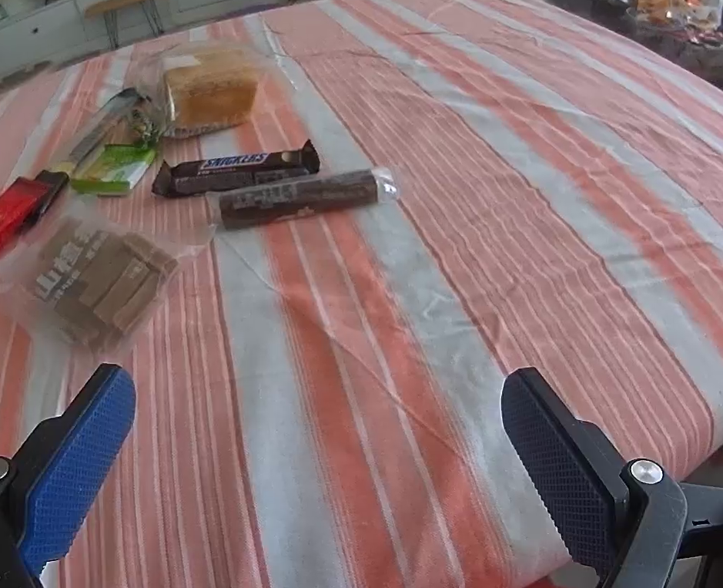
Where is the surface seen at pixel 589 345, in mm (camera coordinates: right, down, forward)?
(101, 25, 192)

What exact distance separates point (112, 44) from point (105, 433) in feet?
9.538

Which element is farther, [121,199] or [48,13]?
[48,13]

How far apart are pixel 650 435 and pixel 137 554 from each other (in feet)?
0.653

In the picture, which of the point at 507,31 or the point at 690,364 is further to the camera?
the point at 507,31

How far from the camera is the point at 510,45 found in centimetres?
43.8

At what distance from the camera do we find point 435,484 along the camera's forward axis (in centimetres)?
15.9

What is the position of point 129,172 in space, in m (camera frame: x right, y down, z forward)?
(-0.162, -0.083, 0.296)

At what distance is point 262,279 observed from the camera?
232mm

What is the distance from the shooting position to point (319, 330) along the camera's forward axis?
0.210 metres

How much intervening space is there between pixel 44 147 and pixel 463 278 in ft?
1.302

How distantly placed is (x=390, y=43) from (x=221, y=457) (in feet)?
1.451

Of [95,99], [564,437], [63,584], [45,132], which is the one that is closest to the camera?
[564,437]

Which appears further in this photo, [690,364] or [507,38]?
[507,38]

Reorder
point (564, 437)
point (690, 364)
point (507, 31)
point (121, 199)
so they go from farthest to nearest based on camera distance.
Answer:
1. point (507, 31)
2. point (121, 199)
3. point (690, 364)
4. point (564, 437)

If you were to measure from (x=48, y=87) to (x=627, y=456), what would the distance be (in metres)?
0.699

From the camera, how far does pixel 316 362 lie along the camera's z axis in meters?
0.198

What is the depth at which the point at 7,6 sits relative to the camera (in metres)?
1.904

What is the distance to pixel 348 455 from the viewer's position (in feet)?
0.554

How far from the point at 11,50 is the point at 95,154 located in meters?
2.820

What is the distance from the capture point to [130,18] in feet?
7.040

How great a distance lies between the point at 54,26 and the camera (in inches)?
79.32

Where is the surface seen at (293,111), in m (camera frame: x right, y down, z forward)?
(-0.053, -0.145, 0.356)
